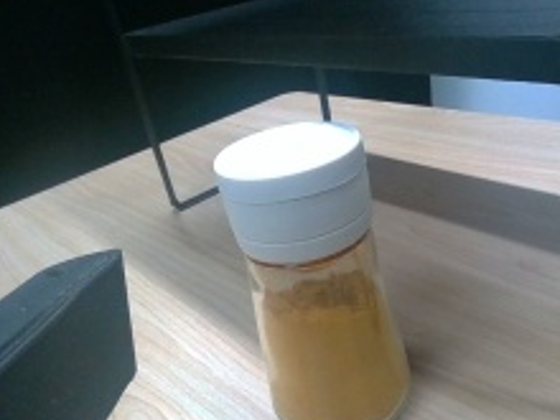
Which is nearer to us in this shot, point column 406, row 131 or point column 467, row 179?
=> point column 467, row 179
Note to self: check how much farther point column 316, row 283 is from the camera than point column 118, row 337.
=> roughly 16.6 cm
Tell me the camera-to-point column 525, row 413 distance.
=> roughly 28.3 cm
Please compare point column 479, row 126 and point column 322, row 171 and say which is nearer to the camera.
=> point column 322, row 171
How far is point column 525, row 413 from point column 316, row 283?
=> roughly 14.2 cm
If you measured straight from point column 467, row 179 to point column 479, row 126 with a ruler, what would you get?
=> roughly 16.9 cm
